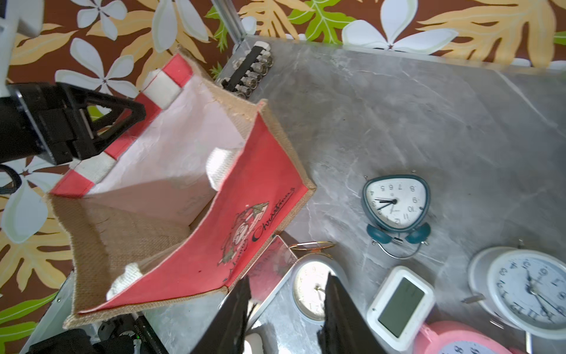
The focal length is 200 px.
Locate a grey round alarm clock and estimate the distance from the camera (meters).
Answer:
[309, 291], 0.289 meters

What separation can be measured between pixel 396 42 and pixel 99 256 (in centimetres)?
61.7

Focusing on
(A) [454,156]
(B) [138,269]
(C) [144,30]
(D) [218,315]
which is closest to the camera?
(D) [218,315]

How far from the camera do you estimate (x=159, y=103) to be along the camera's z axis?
26.9 cm

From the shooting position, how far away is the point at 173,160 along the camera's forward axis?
0.316 meters

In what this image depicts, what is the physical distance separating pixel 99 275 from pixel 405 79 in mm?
549

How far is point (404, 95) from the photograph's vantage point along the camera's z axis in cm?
38.8

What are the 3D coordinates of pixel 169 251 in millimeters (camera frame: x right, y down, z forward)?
(-105, 66, 186)

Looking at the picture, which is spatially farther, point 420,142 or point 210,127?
point 420,142

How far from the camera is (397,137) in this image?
1.197ft

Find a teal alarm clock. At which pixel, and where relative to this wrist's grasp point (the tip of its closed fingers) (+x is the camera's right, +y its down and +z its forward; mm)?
(395, 203), offset (164, -13, 193)

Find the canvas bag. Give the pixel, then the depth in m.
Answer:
(251, 196), 0.253 m

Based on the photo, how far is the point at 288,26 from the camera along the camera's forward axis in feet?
1.831

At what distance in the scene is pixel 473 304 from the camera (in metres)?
0.260

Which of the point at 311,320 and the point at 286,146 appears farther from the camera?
the point at 311,320

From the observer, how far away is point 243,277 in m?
0.360

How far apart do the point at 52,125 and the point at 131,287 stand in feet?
0.492

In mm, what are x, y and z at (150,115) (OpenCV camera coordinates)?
(-180, -78, 272)

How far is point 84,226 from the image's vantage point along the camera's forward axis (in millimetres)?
234

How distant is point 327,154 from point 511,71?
33.5cm
